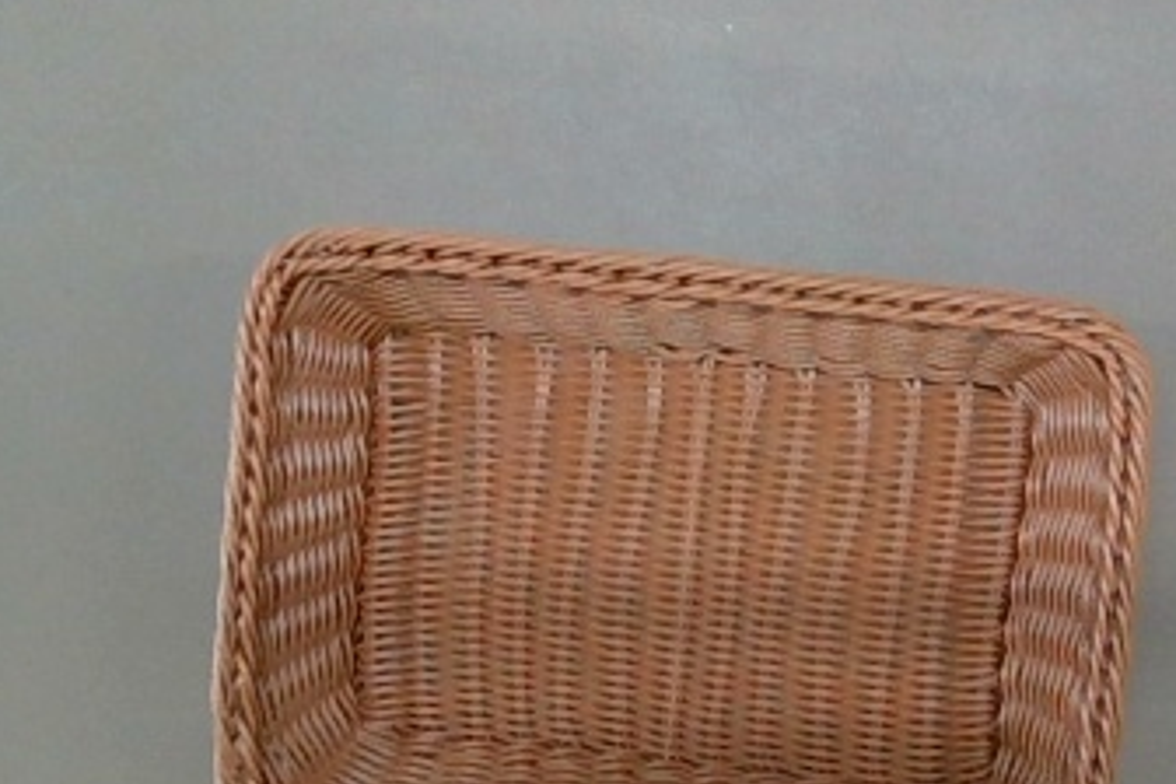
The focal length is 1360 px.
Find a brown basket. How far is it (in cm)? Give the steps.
Location: (694, 285)
Edges: (225, 528), (1133, 630)
Span in the image = sqrt((1133 - 225)^2 + (630 - 528)^2) = 914 px
True span: about 33.4 cm
Depth = focal length * true span / span in the image = 1360 * 33.4 / 914 = 49.7 cm
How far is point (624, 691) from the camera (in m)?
0.59
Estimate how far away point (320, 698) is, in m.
0.56
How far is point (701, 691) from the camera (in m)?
0.59
